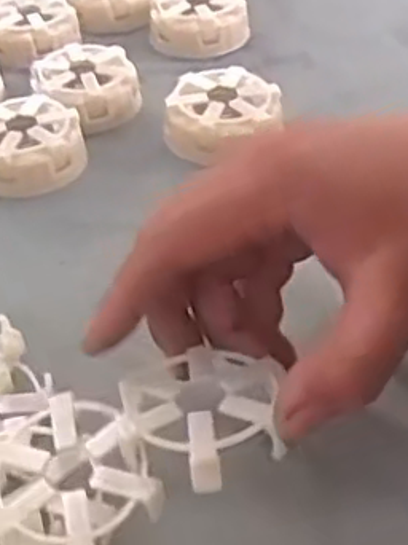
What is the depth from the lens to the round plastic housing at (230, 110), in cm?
50.0
